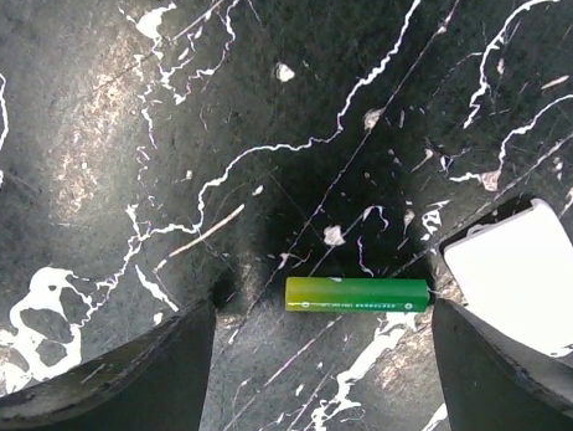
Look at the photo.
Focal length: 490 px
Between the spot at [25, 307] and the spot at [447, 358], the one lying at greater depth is the spot at [25, 307].
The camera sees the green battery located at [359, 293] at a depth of 14.4 cm.
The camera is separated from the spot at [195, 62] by 13.6 cm.
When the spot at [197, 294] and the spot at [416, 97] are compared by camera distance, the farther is the spot at [197, 294].
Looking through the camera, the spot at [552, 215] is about 13.7 cm away.
